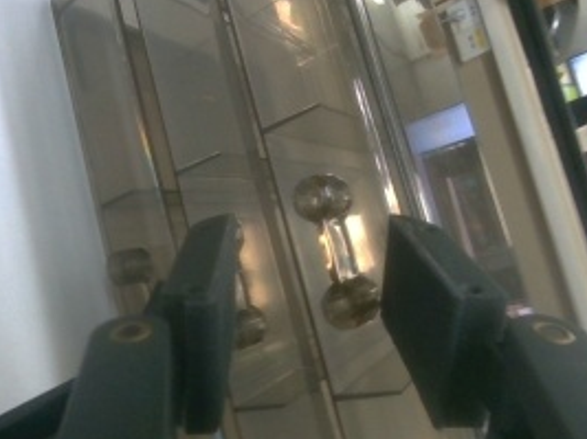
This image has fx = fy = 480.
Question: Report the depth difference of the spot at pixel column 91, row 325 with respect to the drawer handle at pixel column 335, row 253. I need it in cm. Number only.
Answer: 4.7

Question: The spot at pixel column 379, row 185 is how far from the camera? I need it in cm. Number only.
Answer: 10.6

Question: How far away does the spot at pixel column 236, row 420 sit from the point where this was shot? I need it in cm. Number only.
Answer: 13.6

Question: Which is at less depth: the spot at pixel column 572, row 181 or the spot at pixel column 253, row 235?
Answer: spot at pixel column 253, row 235

